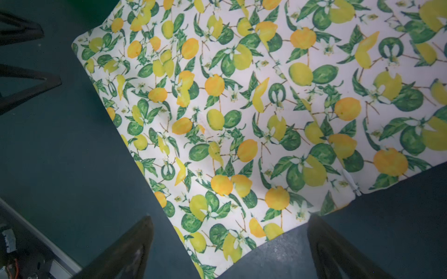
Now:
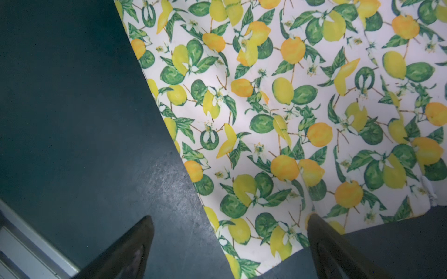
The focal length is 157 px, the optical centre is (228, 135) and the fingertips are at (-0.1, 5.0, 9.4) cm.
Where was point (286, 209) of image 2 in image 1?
[233, 218]
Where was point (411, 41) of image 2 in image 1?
[311, 50]
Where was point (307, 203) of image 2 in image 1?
[246, 211]
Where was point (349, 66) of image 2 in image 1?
[262, 86]
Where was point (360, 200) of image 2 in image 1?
[288, 201]
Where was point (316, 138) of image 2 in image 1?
[244, 154]
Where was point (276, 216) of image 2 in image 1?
[227, 225]
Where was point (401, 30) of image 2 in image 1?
[300, 42]
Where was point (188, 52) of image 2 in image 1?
[139, 109]
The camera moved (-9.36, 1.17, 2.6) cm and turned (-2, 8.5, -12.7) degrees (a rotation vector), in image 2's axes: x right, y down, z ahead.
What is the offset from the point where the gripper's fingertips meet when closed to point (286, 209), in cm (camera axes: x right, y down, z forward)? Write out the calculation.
In image 1: (233, 218)
Lens distortion: small
Corrected for the turn = (233, 218) rotated by (2, -8.5, 12.7) degrees = (192, 209)
Parallax in x = 192 - 286 = -94 px
Pixels from centre = 192 - 228 = -36 px
Depth = (focal length * move right - pixels from centre * move ahead) / parallax = (157 * (-9.36) - (-36) * 2.6) / (-94) = (-1469.52 - (-93.6)) / (-94) = -1375.92 / (-94) = 14.6 cm
Right of the camera ≈ 5.5 cm
Down from the camera ≈ 6.5 cm
Offset = (right, down, depth) - fingertips = (5.5, 6.5, 14.6) - (-0.1, 5.0, 9.4) = (5.6, 1.5, 5.2) cm
Between the fingers? no
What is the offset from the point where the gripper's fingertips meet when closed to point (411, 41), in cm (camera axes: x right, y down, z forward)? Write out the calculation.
In image 1: (311, 50)
Lens distortion: small
Corrected for the turn = (311, 50) rotated by (2, -8.5, 12.7) degrees = (300, 66)
Parallax in x = 300 - 411 = -111 px
Pixels from centre = 300 - 228 = 72 px
Depth = (focal length * move right - pixels from centre * move ahead) / parallax = (157 * (-9.36) - 72 * 2.6) / (-111) = (-1469.52 - 187.2) / (-111) = -1656.72 / (-111) = 14.9 cm
Right of the camera ≈ 17.6 cm
Down from the camera ≈ -8.4 cm
Offset = (right, down, depth) - fingertips = (17.6, -8.4, 14.9) - (-0.1, 5.0, 9.4) = (17.7, -13.4, 5.5) cm
Between the fingers? no
